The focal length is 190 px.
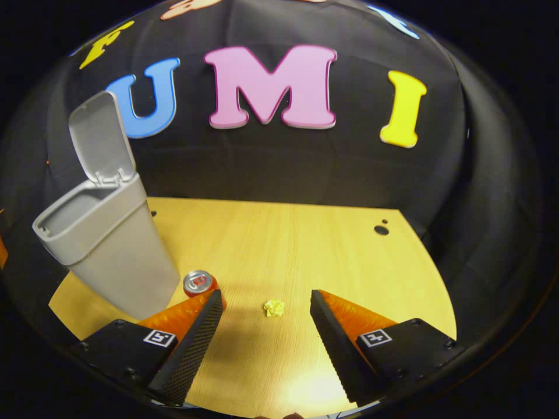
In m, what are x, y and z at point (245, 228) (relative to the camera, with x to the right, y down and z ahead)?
(-0.104, 0.066, 0.559)

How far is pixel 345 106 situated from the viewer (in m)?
0.419

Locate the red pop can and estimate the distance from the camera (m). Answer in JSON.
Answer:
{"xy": [199, 283], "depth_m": 0.246}

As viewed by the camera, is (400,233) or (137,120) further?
(400,233)

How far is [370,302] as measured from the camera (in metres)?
0.336

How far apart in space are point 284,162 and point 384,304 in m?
0.525

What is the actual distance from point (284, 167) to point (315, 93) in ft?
0.906

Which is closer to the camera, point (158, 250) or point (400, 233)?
point (158, 250)

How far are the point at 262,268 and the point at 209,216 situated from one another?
30.7cm

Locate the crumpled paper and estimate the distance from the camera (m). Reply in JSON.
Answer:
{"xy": [273, 308], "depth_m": 0.322}

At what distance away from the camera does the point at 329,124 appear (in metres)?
0.460

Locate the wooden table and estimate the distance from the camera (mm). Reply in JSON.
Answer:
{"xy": [292, 244], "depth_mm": 507}

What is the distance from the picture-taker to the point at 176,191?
2.130 feet

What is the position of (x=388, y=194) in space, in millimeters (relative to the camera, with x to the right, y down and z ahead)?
(421, -67, 625)

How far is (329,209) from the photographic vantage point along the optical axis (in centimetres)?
67.5

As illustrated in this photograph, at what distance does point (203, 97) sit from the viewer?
39.5 centimetres

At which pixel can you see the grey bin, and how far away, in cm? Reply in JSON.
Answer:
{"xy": [117, 256], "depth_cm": 18.6}

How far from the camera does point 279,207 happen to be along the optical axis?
2.211ft

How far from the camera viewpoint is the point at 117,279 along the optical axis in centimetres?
18.0

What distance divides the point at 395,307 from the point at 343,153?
1.647 ft

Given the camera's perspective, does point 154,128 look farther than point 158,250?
Yes
